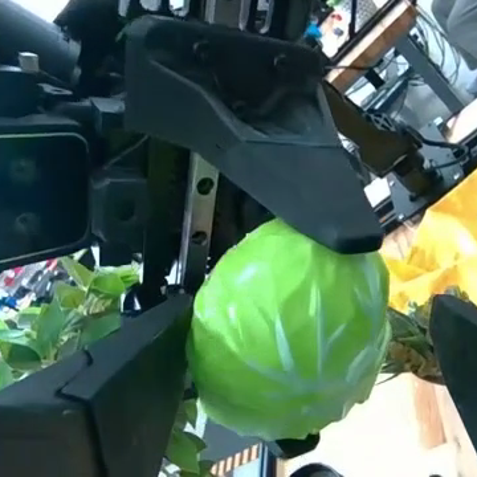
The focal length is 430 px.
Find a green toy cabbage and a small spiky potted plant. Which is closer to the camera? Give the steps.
Green toy cabbage: pixel (289, 338), depth ≈ 8.3 cm
Small spiky potted plant: pixel (410, 358), depth ≈ 44.9 cm
Comparison: 8.3 < 44.9
Closer: green toy cabbage
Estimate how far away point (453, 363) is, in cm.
9.6
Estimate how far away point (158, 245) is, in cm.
15.1
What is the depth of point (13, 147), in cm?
13.0
